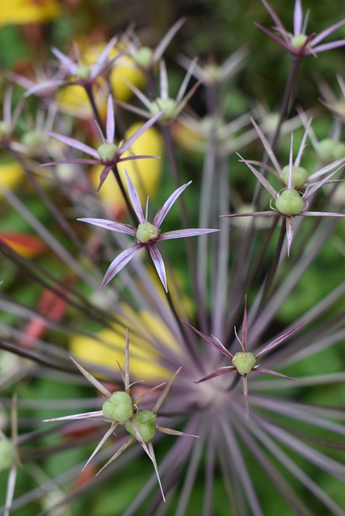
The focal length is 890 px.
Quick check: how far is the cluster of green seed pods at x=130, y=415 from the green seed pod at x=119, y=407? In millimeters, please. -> ~4 mm
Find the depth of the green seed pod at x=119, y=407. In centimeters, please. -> It's roughly 23.0 cm from the lens.
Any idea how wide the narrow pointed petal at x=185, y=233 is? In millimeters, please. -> Roughly 2 mm.
